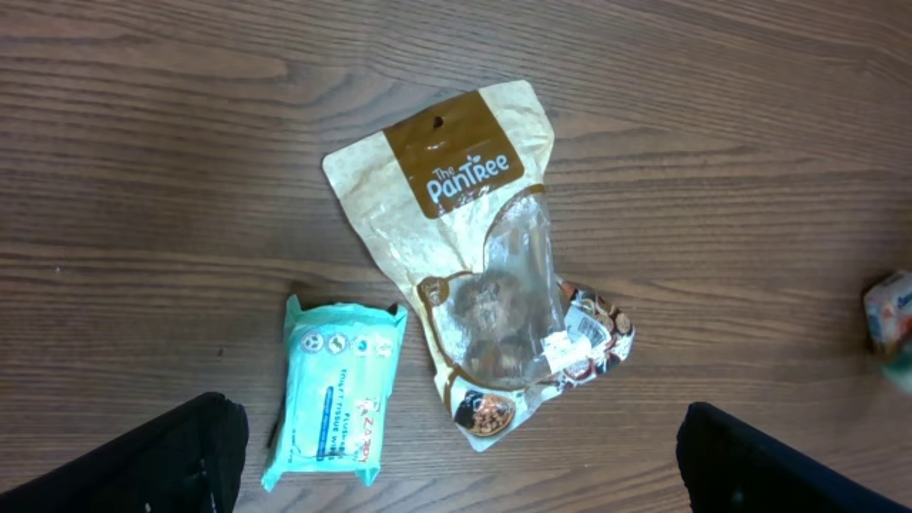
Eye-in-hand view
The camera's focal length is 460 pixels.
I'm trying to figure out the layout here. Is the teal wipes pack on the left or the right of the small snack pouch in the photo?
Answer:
Left
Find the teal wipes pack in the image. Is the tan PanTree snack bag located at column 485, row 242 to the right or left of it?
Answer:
Right
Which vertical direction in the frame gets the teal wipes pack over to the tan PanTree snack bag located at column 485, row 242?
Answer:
Up
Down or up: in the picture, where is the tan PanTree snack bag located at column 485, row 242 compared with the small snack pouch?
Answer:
Up
